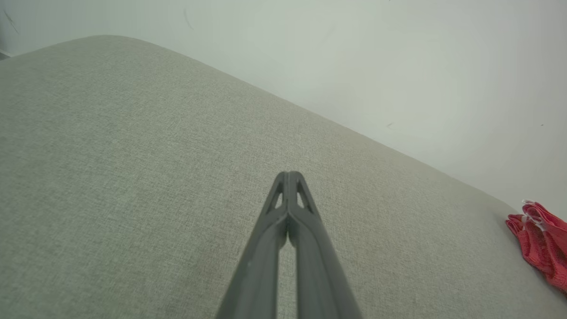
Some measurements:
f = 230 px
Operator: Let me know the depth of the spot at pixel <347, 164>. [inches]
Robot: 12.6 inches
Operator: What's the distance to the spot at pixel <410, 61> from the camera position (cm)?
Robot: 52.2 centimetres
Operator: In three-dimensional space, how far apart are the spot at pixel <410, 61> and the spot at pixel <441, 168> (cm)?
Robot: 35.2 centimetres
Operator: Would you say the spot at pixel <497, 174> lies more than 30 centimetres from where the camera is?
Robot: yes
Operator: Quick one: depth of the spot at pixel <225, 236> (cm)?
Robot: 18.1 centimetres
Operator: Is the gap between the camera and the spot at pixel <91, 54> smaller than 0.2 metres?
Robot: no
